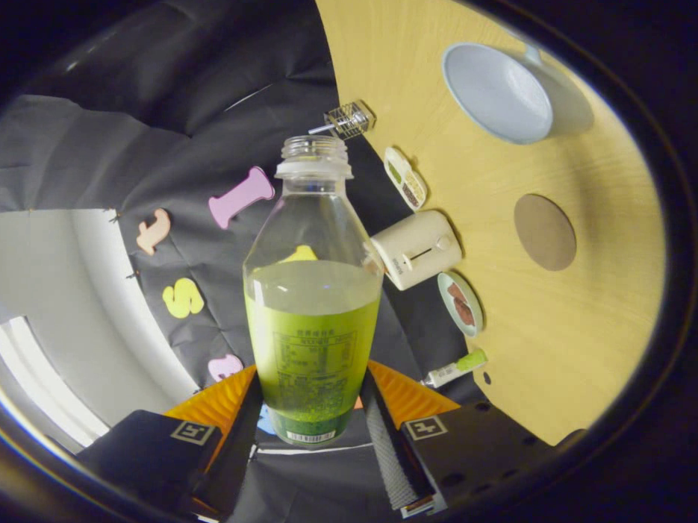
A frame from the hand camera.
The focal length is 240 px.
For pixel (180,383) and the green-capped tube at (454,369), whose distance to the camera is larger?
Pixel (180,383), I'd say.
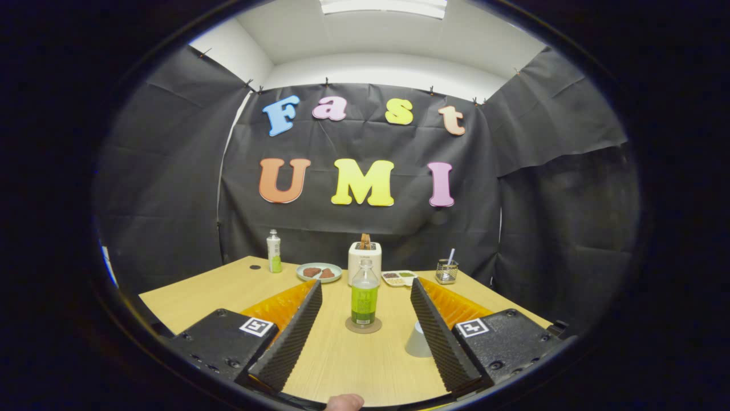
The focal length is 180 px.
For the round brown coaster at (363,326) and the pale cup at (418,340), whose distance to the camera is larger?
The round brown coaster, I'd say.
